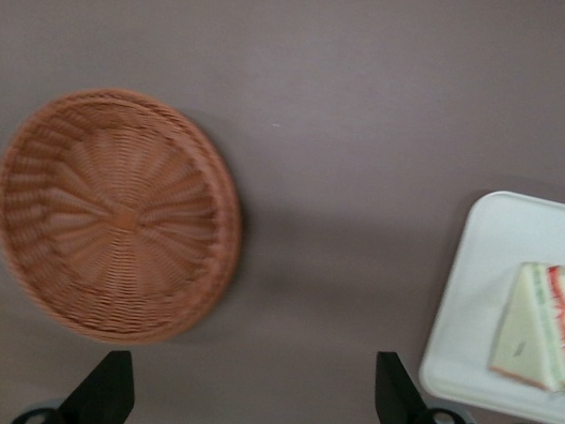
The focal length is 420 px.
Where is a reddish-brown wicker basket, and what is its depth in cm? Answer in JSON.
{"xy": [115, 214], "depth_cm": 50.8}
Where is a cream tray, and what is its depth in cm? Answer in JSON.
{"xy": [478, 316], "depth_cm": 50.4}
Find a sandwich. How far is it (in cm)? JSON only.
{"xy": [543, 329], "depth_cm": 43.3}
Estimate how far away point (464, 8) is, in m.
0.445
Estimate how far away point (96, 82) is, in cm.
49.4
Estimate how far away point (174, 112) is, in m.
0.438
